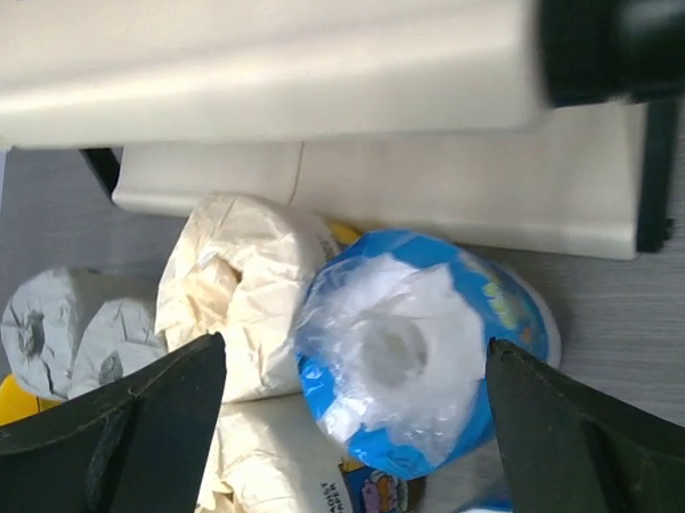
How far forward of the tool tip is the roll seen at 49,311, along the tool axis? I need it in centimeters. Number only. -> 14.9
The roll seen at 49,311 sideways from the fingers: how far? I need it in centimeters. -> 22.9 to the left
